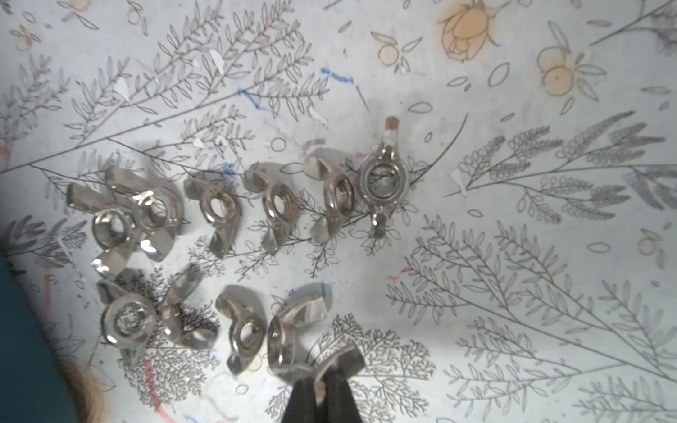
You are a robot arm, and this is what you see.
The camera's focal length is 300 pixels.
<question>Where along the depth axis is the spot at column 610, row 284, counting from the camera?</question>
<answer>Estimated at 0.123 m.</answer>
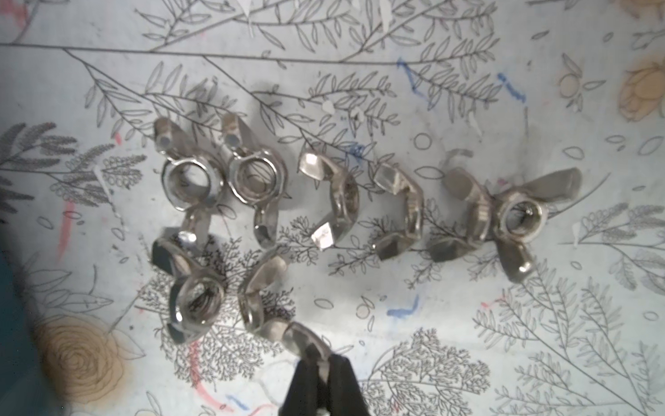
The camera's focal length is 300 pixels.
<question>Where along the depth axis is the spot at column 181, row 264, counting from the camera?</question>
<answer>Estimated at 0.102 m.</answer>
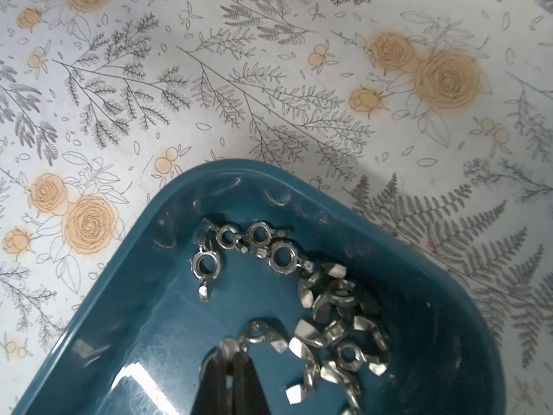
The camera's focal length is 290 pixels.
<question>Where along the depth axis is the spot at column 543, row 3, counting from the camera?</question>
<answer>Estimated at 0.233 m.</answer>
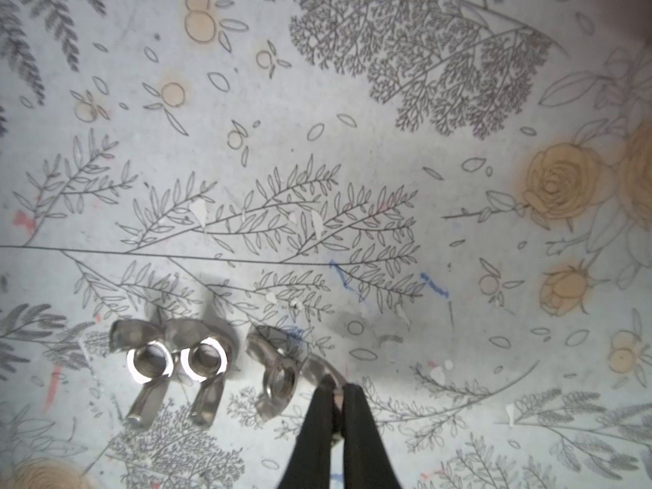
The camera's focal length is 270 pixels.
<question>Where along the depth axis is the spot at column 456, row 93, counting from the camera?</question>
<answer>Estimated at 0.097 m.</answer>
